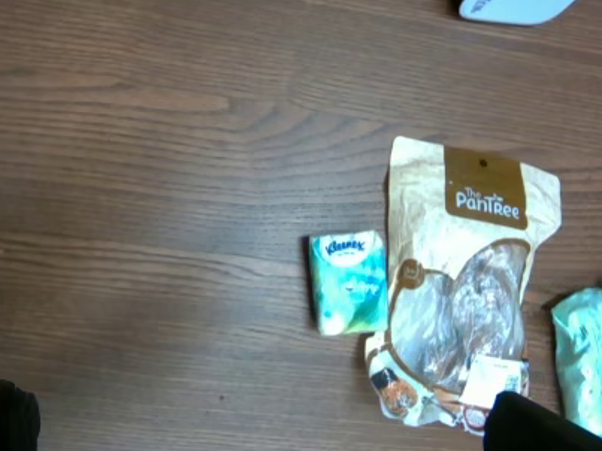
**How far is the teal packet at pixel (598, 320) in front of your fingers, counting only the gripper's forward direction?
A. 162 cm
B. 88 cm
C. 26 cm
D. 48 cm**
C

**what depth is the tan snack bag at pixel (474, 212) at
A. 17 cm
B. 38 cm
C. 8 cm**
B

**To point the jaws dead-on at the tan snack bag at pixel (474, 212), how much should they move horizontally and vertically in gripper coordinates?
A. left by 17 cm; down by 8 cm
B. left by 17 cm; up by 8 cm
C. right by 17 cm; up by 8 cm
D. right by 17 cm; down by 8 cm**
D

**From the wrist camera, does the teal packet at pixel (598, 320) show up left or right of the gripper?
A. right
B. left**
A

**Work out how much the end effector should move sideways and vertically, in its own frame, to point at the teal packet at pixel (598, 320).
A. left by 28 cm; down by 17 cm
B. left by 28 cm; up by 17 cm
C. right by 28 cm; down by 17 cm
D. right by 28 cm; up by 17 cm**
C

